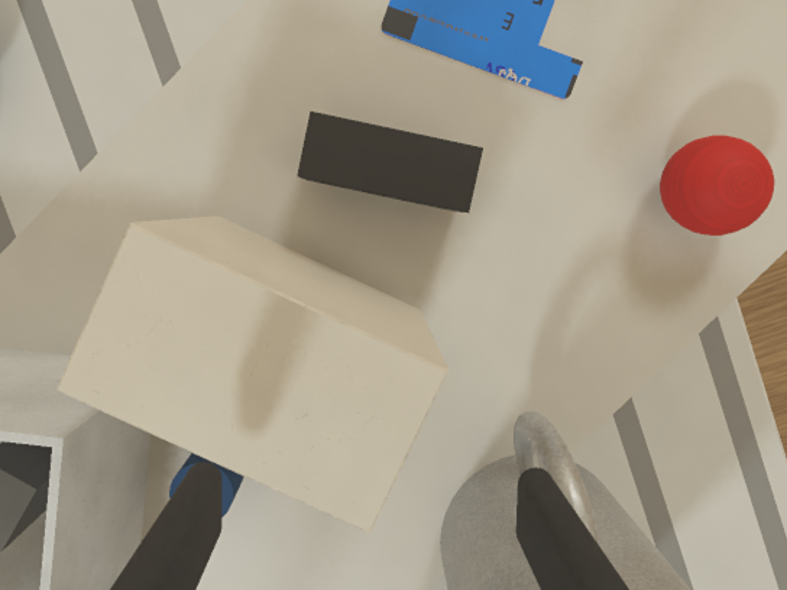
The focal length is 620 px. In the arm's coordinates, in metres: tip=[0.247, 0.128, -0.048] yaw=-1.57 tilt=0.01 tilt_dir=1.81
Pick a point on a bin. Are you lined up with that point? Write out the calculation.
Bin: pixel (20, 412)
Spot straight below the gripper: (369, 469)
Gap right in the image ~ -0.115 m
Gap up in the image ~ 0.002 m
Image right, in the arm's axes = (cos(yaw), sin(yaw)) = (cos(-1.57), sin(-1.57)) = (0.001, -1.000)
Image up, in the arm's axes = (-sin(yaw), cos(yaw)) = (1.000, 0.001)
Move = gap right * image right + gap up * image up = -0.115 * (0.001, -1.000) + 0.002 * (1.000, 0.001) = (0.002, 0.115) m
Target = tip + move = (0.247, 0.128) + (0.002, 0.115) = (0.249, 0.243) m
Distance to move = sqrt(0.002**2 + 0.115**2) = 0.115 m
Lined up (within 0.02 m)? 0.115 >= 0.02, so no
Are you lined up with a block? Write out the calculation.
Block: pixel (389, 162)
Spot straight below the gripper: (369, 469)
Gap right in the image ~ 0.005 m
Gap up in the image ~ 0.089 m
Image right, in the arm's axes = (cos(yaw), sin(yaw)) = (cos(-1.57), sin(-1.57)) = (0.001, -1.000)
Image up, in the arm's axes = (-sin(yaw), cos(yaw)) = (1.000, 0.001)
Move = gap right * image right + gap up * image up = 0.005 * (0.001, -1.000) + 0.089 * (1.000, 0.001) = (0.089, -0.005) m
Target = tip + move = (0.247, 0.128) + (0.089, -0.005) = (0.336, 0.123) m
Distance to move = sqrt(0.089**2 + (-0.005)**2) = 0.089 m
Lined up (within 0.02 m)? 0.089 >= 0.02, so no
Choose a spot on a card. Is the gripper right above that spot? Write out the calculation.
Card: pixel (495, 5)
Spot straight below the gripper: (369, 469)
Gap right in the image ~ 0.049 m
Gap up in the image ~ 0.159 m
Image right, in the arm's axes = (cos(yaw), sin(yaw)) = (cos(-1.57), sin(-1.57)) = (0.001, -1.000)
Image up, in the arm's axes = (-sin(yaw), cos(yaw)) = (1.000, 0.001)
Move = gap right * image right + gap up * image up = 0.049 * (0.001, -1.000) + 0.159 * (1.000, 0.001) = (0.159, -0.049) m
Target = tip + move = (0.247, 0.128) + (0.159, -0.049) = (0.406, 0.079) m
Distance to move = sqrt(0.159**2 + (-0.049)**2) = 0.166 m
Lined up (within 0.02 m)? 0.166 >= 0.02, so no
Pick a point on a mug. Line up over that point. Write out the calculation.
Mug: pixel (491, 519)
Spot straight below the gripper: (369, 469)
Gap right in the image ~ 0.047 m
Gap up in the image ~ -0.045 m
Image right, in the arm's axes = (cos(yaw), sin(yaw)) = (cos(-1.57), sin(-1.57)) = (0.001, -1.000)
Image up, in the arm's axes = (-sin(yaw), cos(yaw)) = (1.000, 0.001)
Move = gap right * image right + gap up * image up = 0.047 * (0.001, -1.000) + (-0.045) * (1.000, 0.001) = (-0.045, -0.047) m
Target = tip + move = (0.247, 0.128) + (-0.045, -0.047) = (0.202, 0.081) m
Distance to move = sqrt((-0.045)**2 + (-0.047)**2) = 0.065 m
Already lined up (within 0.02 m)? 0.065 >= 0.02, so no
